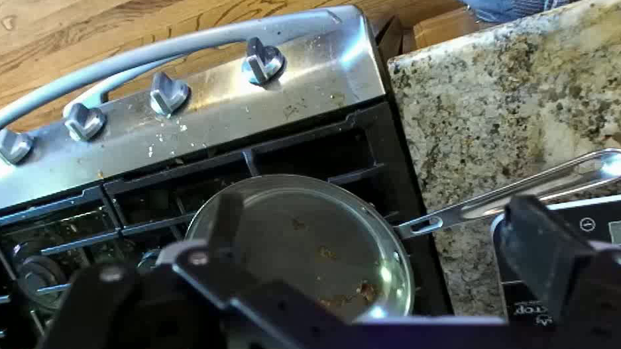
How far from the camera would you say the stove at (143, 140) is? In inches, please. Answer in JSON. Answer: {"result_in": 22.8}
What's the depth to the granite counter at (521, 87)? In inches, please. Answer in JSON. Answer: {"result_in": 19.7}
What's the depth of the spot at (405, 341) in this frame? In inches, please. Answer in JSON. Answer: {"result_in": 3.6}
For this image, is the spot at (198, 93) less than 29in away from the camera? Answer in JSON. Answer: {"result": true}
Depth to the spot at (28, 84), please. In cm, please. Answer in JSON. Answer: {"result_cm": 165.3}
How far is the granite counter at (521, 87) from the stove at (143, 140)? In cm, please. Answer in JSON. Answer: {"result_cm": 42.4}
